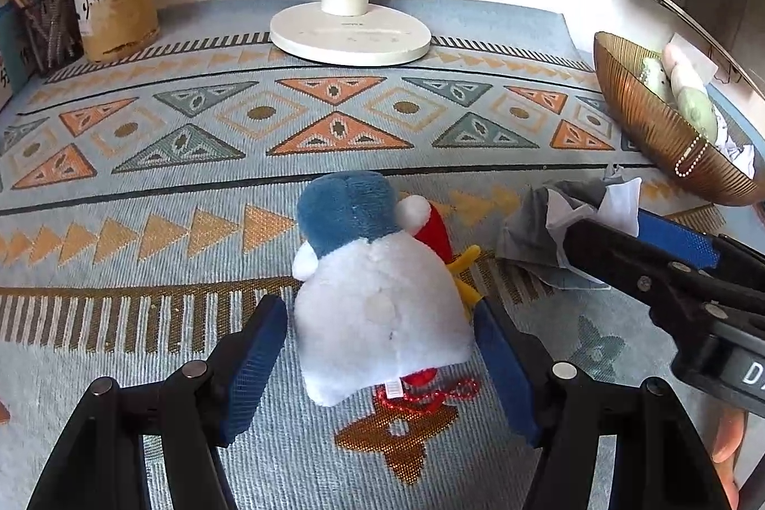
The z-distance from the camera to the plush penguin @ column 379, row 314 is 0.09 meters.
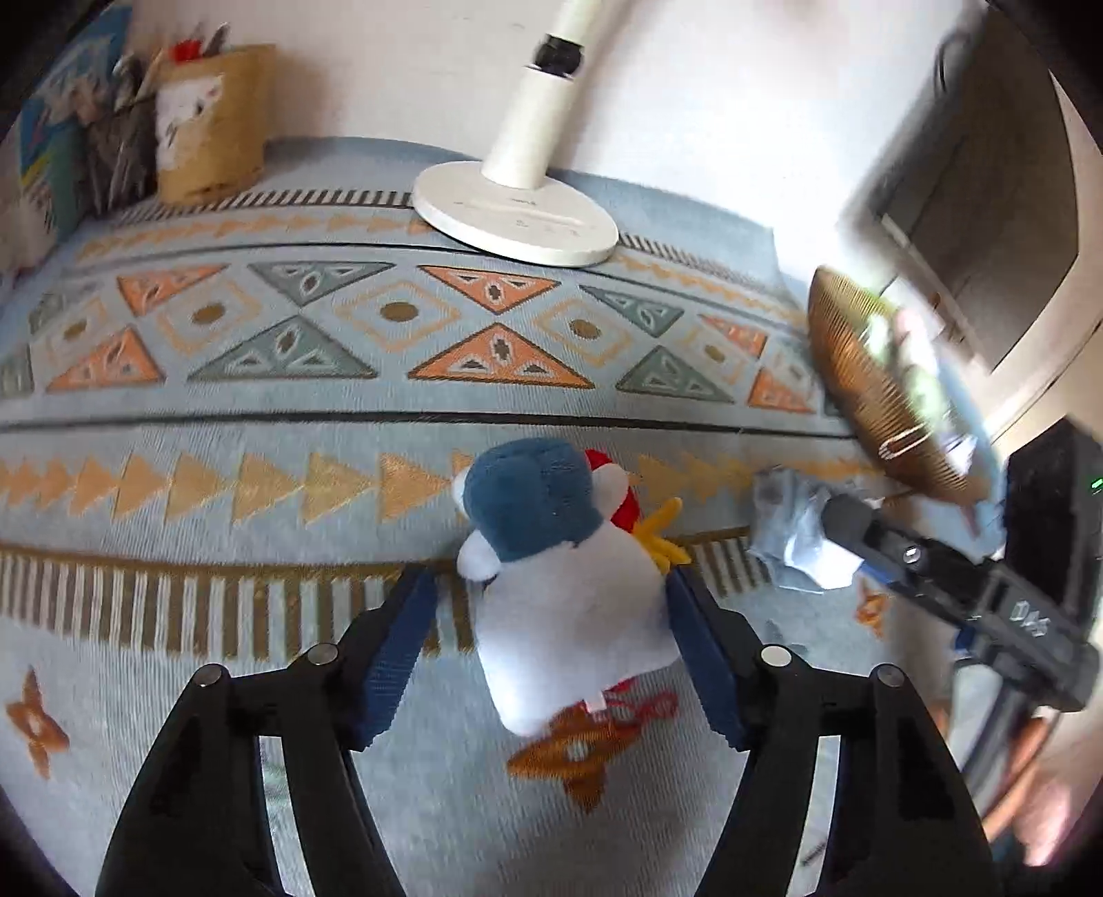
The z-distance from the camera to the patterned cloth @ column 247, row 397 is 0.14 meters.
